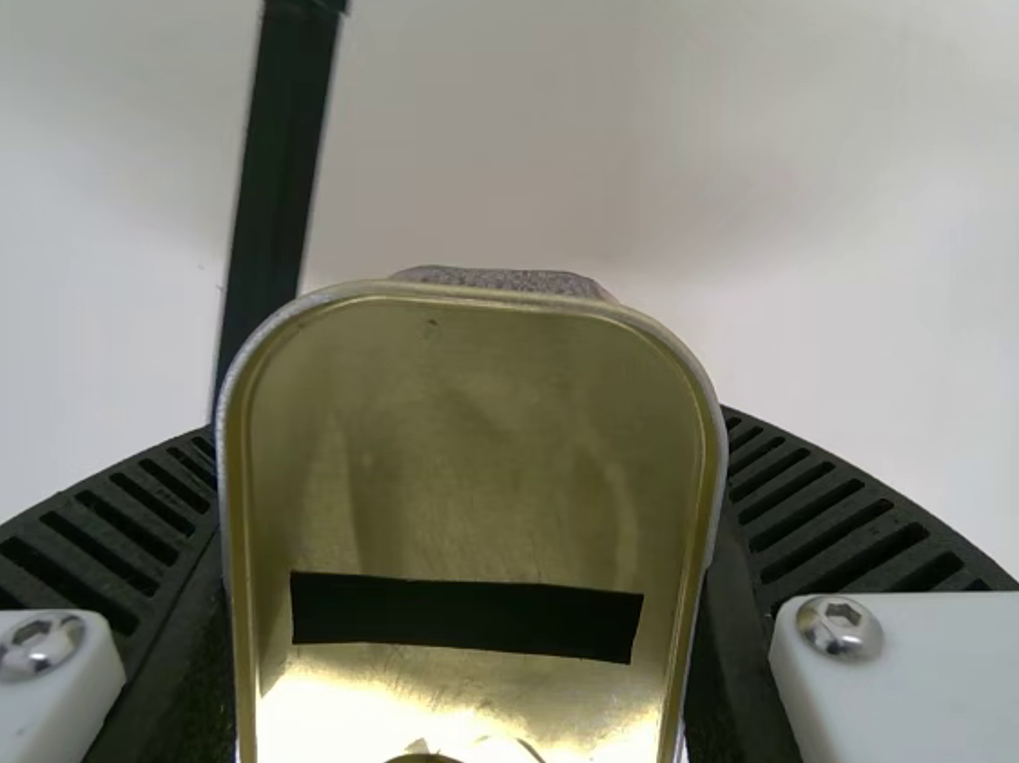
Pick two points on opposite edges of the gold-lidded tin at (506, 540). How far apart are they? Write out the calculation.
Real size ≈ 5.5 cm
Opposite edges: (227, 540), (711, 540)
Apparent size = 711 − 227 = 484 px
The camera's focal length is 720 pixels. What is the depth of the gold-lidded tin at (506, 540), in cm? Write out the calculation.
Distance = focal length × real size / apparent size = 720 × 5.5 / 484 = 8.2 cm
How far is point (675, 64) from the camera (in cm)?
17.4
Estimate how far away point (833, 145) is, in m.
0.179
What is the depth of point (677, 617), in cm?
8.3
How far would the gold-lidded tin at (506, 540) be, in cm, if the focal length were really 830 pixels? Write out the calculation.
Distance = focal length × real size / apparent size = 830 × 5.5 / 484 = 9.4 cm
